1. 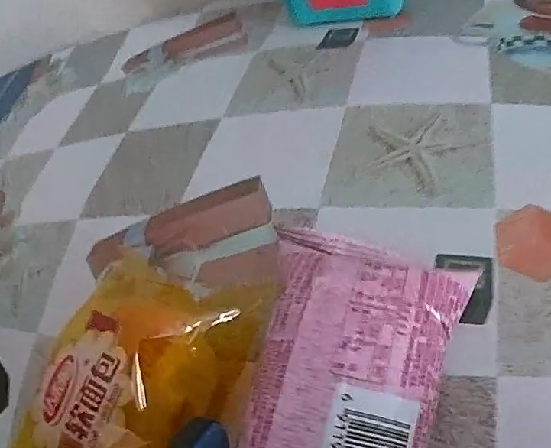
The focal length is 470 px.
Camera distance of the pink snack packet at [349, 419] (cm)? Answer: approx. 9.9 cm
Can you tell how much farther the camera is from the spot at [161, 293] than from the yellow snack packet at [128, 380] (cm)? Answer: approx. 2.5 cm
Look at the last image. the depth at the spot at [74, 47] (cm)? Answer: approx. 39.1 cm
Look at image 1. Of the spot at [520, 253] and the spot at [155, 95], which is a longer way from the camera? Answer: the spot at [155, 95]
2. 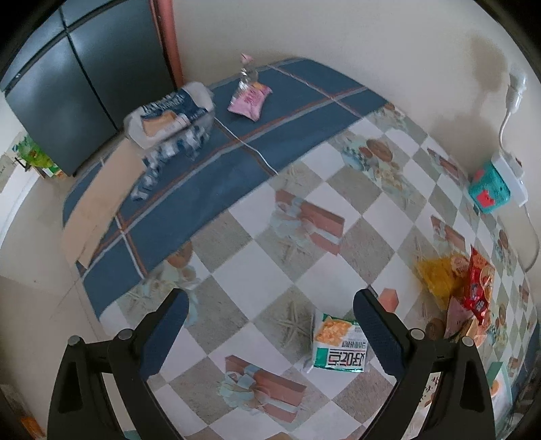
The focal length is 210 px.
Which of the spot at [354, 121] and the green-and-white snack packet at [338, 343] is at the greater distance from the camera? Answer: the spot at [354, 121]
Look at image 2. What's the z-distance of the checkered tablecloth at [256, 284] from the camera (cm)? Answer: approx. 21.7 cm
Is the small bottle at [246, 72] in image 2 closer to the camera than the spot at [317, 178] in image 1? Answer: no
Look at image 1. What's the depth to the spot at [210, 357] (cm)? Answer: approx. 13.4 cm
